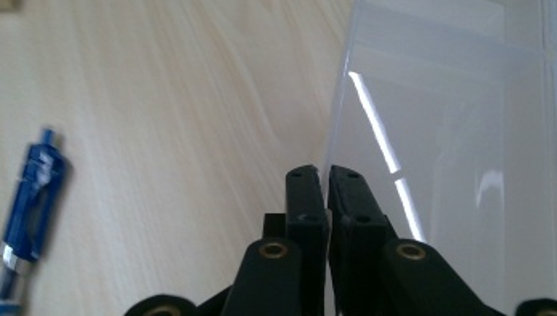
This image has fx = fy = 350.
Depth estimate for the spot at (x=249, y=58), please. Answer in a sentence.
The range from the camera to the spot at (x=249, y=58) is 0.203 metres.
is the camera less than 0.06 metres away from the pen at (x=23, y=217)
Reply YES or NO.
NO
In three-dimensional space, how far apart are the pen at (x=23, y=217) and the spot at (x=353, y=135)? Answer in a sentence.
Measured in 3D, the distance from the pen at (x=23, y=217) to the spot at (x=353, y=135) is 0.159 metres.
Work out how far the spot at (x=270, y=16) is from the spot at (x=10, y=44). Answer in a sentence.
The straight-line distance between the spot at (x=270, y=16) and the spot at (x=10, y=44) is 0.141 metres.
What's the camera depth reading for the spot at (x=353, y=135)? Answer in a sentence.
The spot at (x=353, y=135) appears at a camera distance of 0.191 metres.
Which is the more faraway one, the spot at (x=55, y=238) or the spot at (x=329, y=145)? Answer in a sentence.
Between the spot at (x=329, y=145) and the spot at (x=55, y=238), the one that lies farther from the camera is the spot at (x=329, y=145).
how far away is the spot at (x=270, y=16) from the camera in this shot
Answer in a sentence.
The depth of the spot at (x=270, y=16) is 0.217 metres.
